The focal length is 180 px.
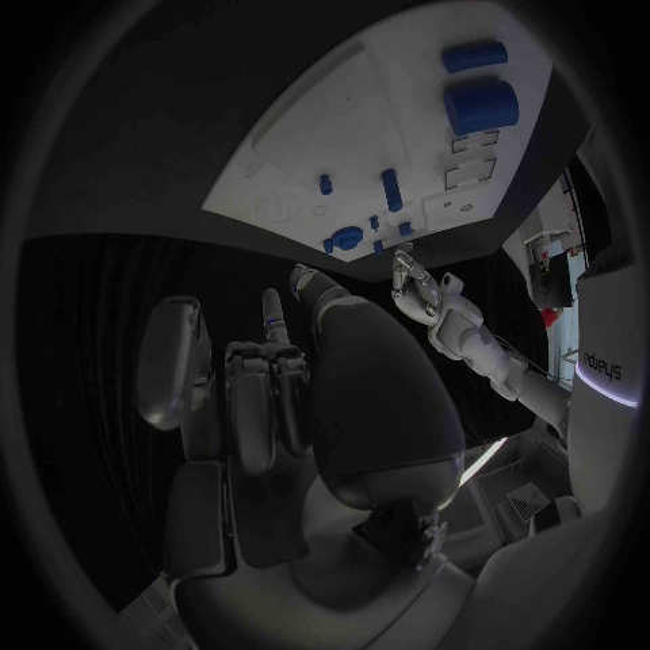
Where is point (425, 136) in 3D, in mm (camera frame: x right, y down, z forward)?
(109, -155, 130)

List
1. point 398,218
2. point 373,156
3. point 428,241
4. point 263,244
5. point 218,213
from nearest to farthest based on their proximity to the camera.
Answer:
point 373,156
point 218,213
point 398,218
point 263,244
point 428,241

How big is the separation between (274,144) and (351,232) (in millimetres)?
213

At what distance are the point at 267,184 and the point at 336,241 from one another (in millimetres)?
178

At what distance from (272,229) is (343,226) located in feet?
0.408

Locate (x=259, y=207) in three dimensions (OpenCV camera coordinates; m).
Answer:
(-0.082, -0.126, 0.219)

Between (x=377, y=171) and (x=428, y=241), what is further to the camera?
(x=428, y=241)

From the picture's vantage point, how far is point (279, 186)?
189 mm

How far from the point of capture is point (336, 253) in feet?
1.435

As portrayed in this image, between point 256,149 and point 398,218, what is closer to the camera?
point 256,149

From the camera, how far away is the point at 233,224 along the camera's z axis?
0.247 metres

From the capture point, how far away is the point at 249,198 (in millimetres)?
197

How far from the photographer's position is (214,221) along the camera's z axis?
228 mm

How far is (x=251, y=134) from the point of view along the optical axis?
0.394ft

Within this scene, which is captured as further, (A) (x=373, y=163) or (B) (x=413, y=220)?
(B) (x=413, y=220)

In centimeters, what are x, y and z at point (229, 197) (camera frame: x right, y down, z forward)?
(-11.0, -12.3, 18.4)

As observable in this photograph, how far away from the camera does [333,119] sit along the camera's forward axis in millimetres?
108

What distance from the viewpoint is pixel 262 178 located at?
0.562 ft

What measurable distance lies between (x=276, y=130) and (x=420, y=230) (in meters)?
0.338

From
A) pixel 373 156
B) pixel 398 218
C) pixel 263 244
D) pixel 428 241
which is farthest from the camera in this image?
pixel 428 241

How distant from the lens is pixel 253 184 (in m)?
0.178

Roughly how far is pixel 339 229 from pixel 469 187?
0.753 feet

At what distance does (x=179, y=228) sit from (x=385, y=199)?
0.312 meters
